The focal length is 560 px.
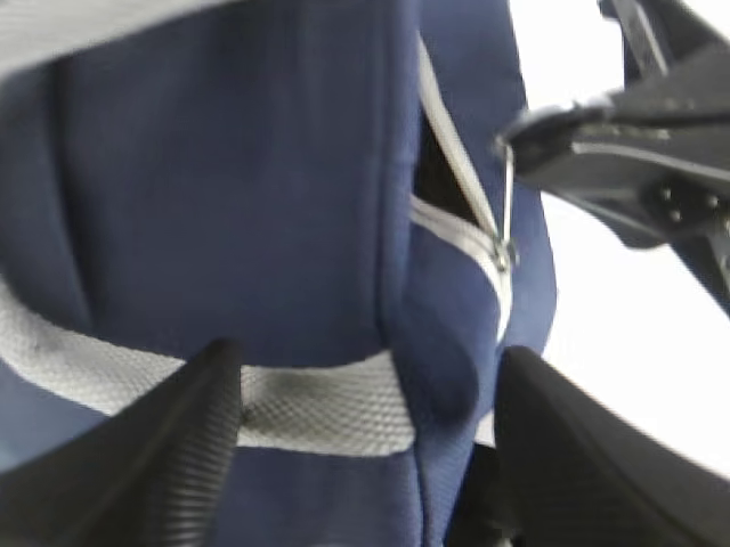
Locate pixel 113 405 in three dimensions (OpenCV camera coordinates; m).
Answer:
(-0.057, 0.034, 0.129)

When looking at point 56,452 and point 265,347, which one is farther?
point 265,347

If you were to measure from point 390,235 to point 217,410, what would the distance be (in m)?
0.048

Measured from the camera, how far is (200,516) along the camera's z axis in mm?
96

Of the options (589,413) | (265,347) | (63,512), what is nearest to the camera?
(63,512)

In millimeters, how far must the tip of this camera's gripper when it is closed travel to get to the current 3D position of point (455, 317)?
25

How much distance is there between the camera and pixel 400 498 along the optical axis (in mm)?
114

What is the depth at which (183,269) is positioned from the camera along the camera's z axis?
5.48 inches

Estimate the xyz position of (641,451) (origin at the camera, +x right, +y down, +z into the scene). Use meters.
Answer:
(0.038, 0.027, 0.079)

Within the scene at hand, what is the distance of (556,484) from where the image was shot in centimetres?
9.1

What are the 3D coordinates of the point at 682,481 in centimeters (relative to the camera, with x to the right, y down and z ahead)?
(4.0, 2.8, 7.1)

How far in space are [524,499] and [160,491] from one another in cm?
6.5

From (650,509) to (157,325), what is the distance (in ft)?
0.373

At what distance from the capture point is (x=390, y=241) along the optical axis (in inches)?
4.66

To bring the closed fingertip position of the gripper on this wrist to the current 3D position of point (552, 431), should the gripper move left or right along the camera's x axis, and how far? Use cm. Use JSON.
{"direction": "right", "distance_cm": 2.8}

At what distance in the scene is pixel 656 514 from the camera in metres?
0.063

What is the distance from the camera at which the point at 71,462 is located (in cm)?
7.0

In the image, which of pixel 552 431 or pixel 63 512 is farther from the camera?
pixel 552 431

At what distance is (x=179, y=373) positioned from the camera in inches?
3.86

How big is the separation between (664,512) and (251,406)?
0.081 m

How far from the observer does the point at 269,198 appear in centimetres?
13.2

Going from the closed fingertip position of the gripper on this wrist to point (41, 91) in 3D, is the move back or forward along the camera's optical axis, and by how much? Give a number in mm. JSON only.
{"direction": "forward", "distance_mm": 33}

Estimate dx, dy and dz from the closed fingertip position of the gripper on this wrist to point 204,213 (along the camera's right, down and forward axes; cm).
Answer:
(-4.2, -4.2, 1.8)

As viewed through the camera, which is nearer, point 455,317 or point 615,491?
point 615,491

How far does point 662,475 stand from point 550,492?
24 millimetres

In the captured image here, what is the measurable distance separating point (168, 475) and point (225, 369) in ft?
0.089

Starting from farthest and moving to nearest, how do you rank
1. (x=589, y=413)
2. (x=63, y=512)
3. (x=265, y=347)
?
1. (x=265, y=347)
2. (x=589, y=413)
3. (x=63, y=512)
